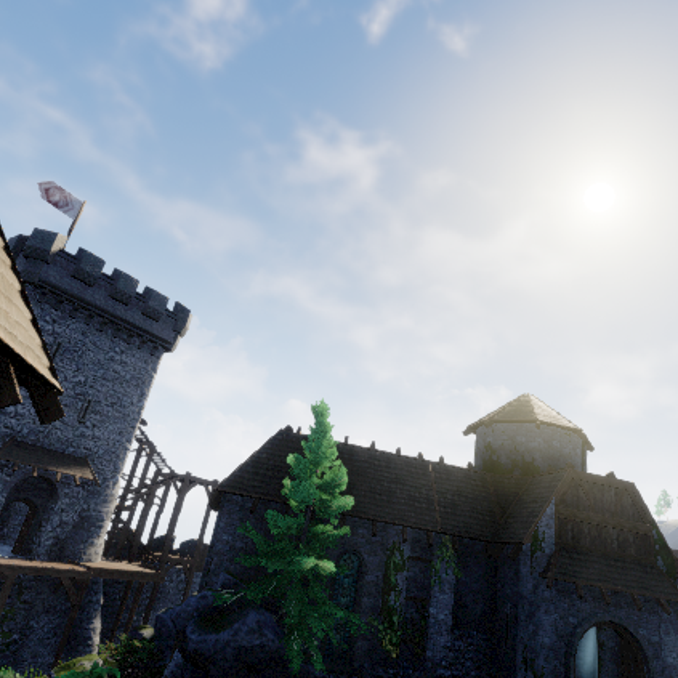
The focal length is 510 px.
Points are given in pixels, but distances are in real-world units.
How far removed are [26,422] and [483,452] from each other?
25.1 meters

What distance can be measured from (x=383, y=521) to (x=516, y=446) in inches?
326

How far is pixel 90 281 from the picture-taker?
32110 millimetres

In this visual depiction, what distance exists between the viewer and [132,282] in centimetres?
3424

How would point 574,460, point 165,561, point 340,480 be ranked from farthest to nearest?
point 165,561
point 574,460
point 340,480

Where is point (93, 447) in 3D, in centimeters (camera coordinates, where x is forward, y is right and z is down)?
(3254, -1495, 666)

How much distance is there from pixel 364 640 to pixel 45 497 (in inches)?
823

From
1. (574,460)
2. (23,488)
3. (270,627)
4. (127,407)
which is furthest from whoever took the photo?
(127,407)

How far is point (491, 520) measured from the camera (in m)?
23.2

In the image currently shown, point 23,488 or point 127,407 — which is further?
point 127,407

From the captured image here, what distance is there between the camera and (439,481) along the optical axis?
79.4 ft

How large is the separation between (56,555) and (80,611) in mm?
3464

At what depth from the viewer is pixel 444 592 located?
2152 cm

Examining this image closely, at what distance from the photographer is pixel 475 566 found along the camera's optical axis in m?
22.3

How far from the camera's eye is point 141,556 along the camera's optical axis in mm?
41718

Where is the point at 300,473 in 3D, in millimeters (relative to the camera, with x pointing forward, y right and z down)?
(19038, -1337, 4892)

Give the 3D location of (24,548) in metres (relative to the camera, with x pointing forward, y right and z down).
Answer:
(29.81, -17.31, 11.60)

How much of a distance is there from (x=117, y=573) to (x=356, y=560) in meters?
16.2

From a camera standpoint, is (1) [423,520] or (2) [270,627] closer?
(2) [270,627]

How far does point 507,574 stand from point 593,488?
512 cm

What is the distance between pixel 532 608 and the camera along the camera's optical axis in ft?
62.9

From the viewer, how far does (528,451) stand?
2518 cm

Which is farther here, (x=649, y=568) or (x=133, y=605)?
(x=133, y=605)
